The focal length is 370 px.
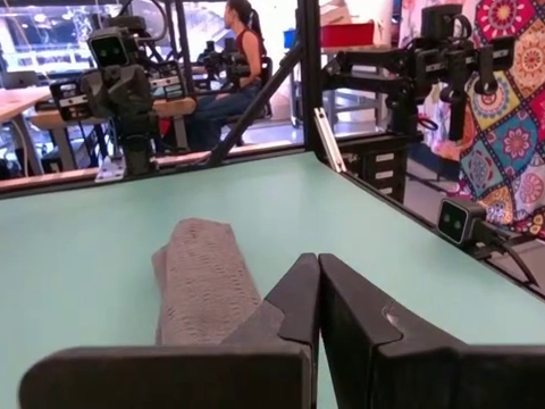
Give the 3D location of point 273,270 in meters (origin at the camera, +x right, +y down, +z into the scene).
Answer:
(0.001, 0.079, 0.436)

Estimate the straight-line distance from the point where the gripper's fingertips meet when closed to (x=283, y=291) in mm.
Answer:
32

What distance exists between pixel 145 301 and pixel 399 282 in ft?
0.896

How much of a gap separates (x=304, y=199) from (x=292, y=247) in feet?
0.543

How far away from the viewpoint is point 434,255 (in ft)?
1.451

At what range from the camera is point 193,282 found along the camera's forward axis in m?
0.335

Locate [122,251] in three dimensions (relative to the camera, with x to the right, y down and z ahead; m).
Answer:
(-0.203, 0.064, 0.501)

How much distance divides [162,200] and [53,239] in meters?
0.184

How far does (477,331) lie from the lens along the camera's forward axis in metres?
0.319

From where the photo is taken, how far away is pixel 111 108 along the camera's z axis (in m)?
0.582

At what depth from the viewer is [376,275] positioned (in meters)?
0.411

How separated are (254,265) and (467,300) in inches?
9.26

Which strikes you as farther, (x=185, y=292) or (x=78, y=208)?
(x=78, y=208)

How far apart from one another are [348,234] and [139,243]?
29.3 centimetres

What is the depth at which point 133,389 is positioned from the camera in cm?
3.7

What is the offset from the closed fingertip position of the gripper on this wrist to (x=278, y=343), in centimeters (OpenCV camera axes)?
(-1.2, 0.2, -5.1)

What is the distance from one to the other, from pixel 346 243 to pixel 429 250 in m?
0.104

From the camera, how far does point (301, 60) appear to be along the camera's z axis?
78.3cm

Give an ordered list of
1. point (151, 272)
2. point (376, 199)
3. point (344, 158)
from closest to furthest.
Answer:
point (151, 272), point (376, 199), point (344, 158)

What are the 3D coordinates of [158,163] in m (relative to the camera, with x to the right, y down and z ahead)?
(-0.243, -0.088, 0.790)

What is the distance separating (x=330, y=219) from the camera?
0.555 meters

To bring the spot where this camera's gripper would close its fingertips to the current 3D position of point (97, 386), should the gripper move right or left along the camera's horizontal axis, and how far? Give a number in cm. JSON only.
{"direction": "left", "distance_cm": 3.1}

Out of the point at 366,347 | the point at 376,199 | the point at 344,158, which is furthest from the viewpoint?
the point at 344,158

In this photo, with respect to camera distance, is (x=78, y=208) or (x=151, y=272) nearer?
(x=151, y=272)

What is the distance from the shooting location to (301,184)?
703mm

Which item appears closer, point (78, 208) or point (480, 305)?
point (480, 305)

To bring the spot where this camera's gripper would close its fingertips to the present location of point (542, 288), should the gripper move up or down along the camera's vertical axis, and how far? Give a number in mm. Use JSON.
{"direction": "down", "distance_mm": 66}
